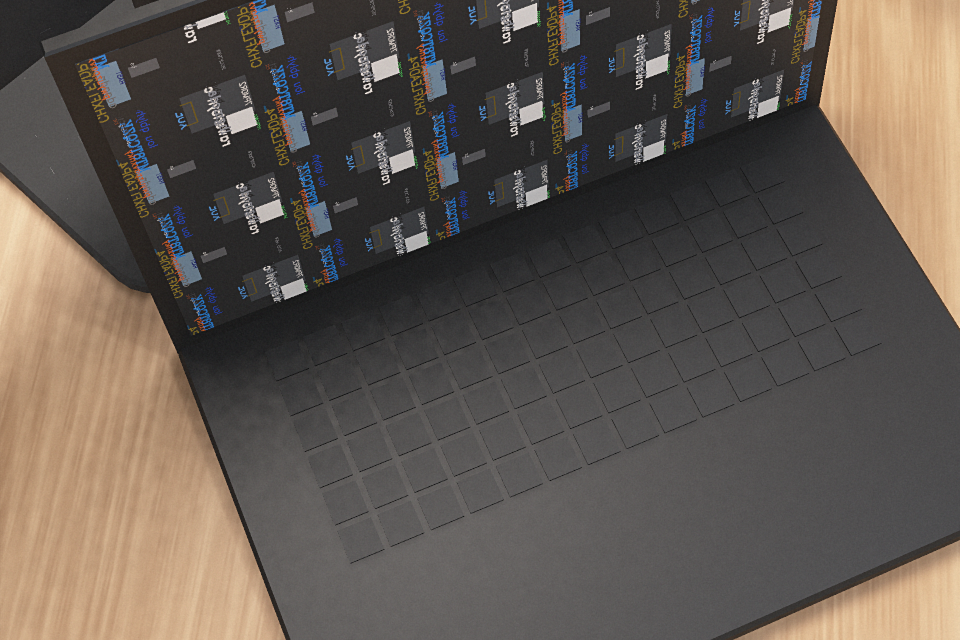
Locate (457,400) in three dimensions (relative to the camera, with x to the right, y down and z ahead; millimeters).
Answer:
(-10, 37, 724)

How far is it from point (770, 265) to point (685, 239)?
0.042 metres

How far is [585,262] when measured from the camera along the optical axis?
2.477 ft

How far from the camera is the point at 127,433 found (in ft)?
2.412

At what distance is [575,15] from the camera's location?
2.176 feet

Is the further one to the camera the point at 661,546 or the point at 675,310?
the point at 675,310

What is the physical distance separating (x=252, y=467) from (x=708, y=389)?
0.209 m

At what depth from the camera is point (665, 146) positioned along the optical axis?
2.514ft

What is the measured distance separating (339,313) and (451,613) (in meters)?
0.154

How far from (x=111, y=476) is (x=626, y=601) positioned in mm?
241

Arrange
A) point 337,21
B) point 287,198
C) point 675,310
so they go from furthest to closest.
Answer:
point 675,310 → point 287,198 → point 337,21

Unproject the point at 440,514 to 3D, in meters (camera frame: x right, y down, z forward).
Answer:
(-0.017, 0.086, 0.700)

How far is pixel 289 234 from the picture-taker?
2.307 ft

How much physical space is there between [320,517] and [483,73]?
207mm

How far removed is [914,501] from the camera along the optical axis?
698 millimetres

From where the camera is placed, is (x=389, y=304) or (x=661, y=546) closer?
(x=661, y=546)

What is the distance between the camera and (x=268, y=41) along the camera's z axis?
60.4 cm

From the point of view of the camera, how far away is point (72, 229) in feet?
2.536

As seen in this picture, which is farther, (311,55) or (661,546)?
(661,546)

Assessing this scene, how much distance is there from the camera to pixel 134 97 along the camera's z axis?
23.59 inches

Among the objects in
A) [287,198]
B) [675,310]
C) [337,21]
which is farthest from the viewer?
[675,310]

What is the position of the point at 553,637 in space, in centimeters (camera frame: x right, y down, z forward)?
(3.1, 13.5, 67.5)

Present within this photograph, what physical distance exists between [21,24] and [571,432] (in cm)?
30.0
